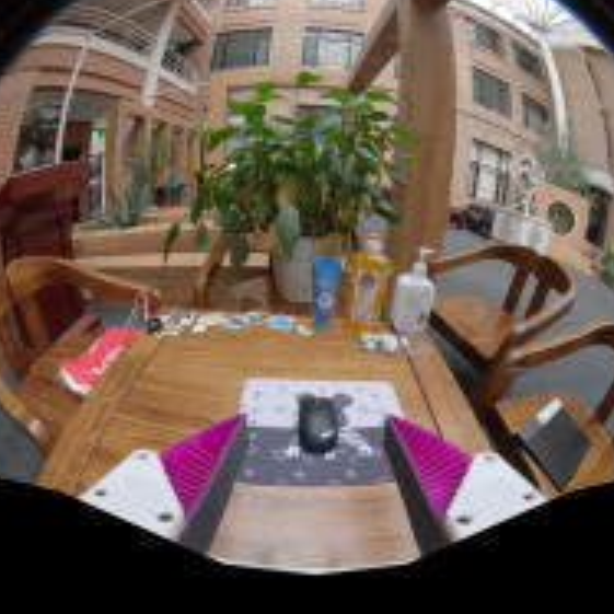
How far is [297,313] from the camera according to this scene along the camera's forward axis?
110.2 cm

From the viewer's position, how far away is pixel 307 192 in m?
1.03

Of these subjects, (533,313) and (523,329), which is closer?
(523,329)

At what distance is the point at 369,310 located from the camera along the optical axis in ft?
2.04

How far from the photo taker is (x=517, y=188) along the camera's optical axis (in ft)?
17.59

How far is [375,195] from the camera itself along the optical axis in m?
0.80

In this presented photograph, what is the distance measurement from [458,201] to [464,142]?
157.0 cm

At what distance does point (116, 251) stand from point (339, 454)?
2.55 meters

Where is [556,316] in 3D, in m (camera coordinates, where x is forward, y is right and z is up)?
(0.769, 0.941, -0.029)

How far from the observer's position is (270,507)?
0.27 metres

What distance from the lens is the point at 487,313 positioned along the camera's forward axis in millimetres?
1168

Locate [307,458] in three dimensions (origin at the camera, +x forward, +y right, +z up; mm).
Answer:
(342, -1, -198)

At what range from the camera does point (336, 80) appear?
358.0cm

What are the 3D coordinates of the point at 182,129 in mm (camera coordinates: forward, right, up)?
(5540, -3087, 4360)

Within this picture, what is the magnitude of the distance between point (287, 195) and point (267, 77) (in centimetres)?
412.4

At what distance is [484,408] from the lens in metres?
0.68

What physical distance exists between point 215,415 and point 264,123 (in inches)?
36.23

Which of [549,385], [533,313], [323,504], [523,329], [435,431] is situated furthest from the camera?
[549,385]

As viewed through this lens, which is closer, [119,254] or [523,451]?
[523,451]

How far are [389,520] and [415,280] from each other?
1.599ft

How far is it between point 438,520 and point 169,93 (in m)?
7.56

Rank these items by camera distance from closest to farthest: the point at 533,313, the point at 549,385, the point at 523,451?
the point at 523,451 < the point at 533,313 < the point at 549,385

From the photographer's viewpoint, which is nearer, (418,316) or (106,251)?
(418,316)
